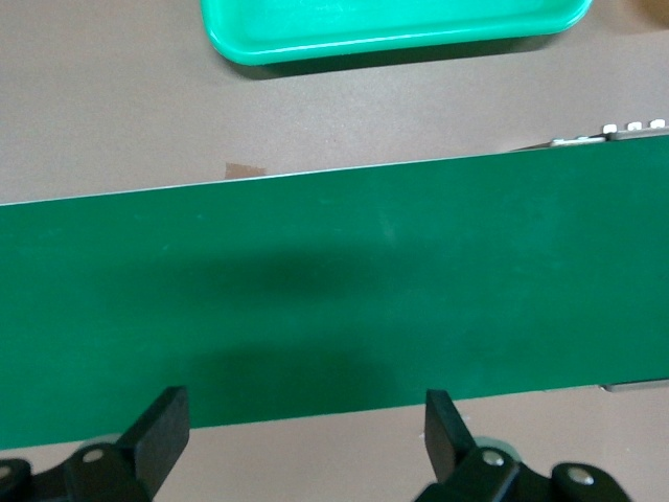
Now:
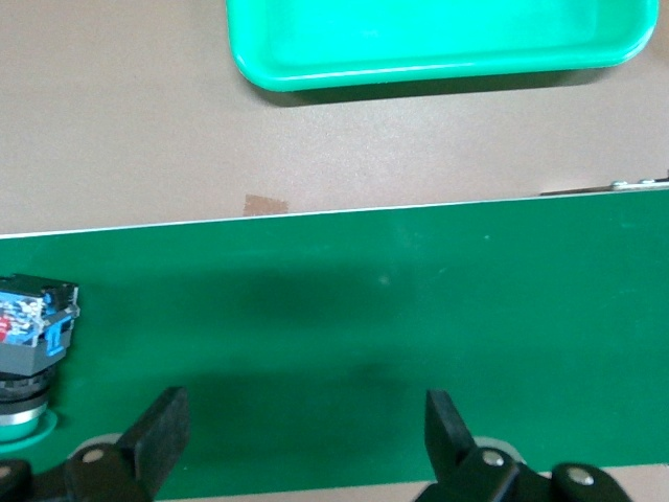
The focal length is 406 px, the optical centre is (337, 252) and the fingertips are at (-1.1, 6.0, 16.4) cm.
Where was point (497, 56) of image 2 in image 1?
[451, 27]
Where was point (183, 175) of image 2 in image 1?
[167, 146]
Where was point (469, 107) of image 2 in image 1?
[429, 75]
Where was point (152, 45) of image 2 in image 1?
[130, 24]
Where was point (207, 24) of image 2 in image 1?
[181, 2]
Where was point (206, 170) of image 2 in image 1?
[188, 142]
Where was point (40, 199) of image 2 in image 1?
[35, 173]
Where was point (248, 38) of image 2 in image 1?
[220, 15]
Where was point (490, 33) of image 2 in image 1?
[447, 5]
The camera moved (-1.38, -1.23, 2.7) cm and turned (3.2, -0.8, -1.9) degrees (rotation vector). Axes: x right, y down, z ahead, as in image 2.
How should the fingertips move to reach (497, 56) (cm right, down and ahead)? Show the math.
Same point in image 1: (451, 27)
Lens distortion: small
With the camera's turn undone = (451, 27) rotated by (-3.2, 0.8, 1.9) degrees = (461, 59)
Parallax in x = 461 - 497 = -36 px
Pixels from centre = 461 - 337 = 124 px
Depth = (focal length × move right - pixels from centre × move ahead) / parallax = (406 × (-1.38) - 124 × 2.7) / (-36) = (-560.28 - 334.8) / (-36) = -895.08 / (-36) = 24.9 cm
Right of the camera ≈ 9.9 cm
Down from the camera ≈ -12.2 cm
From the fingertips = (right, down, depth) - fingertips = (9.9, -12.2, 24.9) - (-1.1, 6.0, 16.4) = (11.0, -18.2, 8.5) cm
Is that point where the fingertips would close? no
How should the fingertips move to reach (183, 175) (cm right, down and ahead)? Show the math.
Same point in image 1: (167, 146)
Lens distortion: small
With the camera's turn undone = (167, 146) rotated by (-3.2, 0.8, 1.9) degrees = (179, 165)
Parallax in y = 165 - 175 = -10 px
Pixels from centre = 165 - 252 = -87 px
Depth = (focal length × move down - pixels from centre × move ahead) / parallax = (406 × (-1.23) - (-87) × 2.7) / (-10) = (-499.38 - (-234.9)) / (-10) = -264.48 / (-10) = 26.4 cm
Right of the camera = (x - centre x) × depth / focal length = (183 - 337) × 26.4 / 406 = -10.0 cm
Down from the camera = (y - centre y) × depth / focal length = (175 - 252) × 26.4 / 406 = -5.0 cm
From the fingertips = (right, down, depth) - fingertips = (-10.0, -5.0, 26.4) - (-1.1, 6.0, 16.4) = (-8.9, -11.0, 10.0) cm
Is that point where the fingertips would close? no
